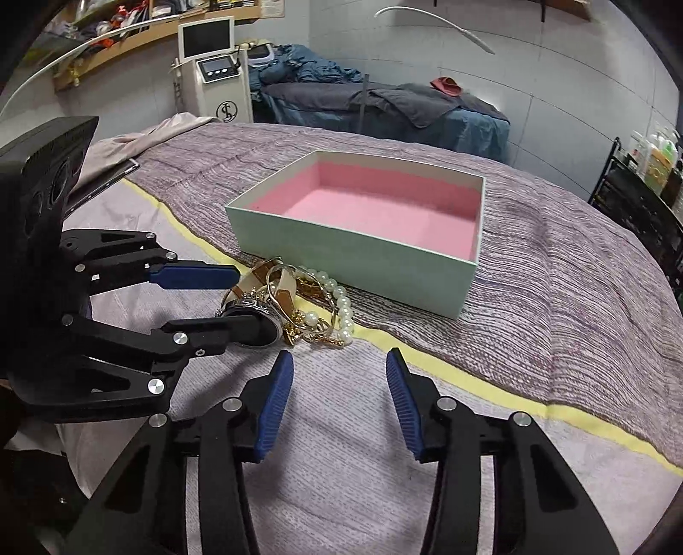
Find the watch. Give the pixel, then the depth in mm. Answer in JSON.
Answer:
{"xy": [252, 318], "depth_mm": 140}

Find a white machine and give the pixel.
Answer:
[214, 73]

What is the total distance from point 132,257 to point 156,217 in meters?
0.216

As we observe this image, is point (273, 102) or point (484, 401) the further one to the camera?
point (273, 102)

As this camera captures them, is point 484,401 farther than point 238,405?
Yes

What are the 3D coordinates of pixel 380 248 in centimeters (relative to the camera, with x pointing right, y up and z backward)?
(2.3, 2.3, -15.4)

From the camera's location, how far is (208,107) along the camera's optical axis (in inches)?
41.36

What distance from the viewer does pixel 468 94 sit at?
2.539 feet

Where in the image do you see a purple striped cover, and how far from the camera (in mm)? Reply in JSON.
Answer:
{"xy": [555, 278], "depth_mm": 180}

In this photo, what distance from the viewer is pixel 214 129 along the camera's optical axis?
557 mm

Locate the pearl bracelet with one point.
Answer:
(344,308)

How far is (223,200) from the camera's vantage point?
0.993ft

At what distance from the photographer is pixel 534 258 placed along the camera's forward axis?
19.3 cm

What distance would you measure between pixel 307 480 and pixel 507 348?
0.141 metres

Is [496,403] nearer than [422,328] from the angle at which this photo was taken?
Yes

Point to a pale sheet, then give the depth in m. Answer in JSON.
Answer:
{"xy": [342, 448], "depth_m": 0.112}

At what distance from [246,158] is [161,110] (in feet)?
5.663

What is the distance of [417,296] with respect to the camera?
0.165 metres

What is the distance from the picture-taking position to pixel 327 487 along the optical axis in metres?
0.096

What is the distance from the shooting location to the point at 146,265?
12.3 cm

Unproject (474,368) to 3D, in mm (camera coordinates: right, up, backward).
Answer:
(80, -49, -138)

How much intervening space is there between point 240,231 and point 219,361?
0.116 meters
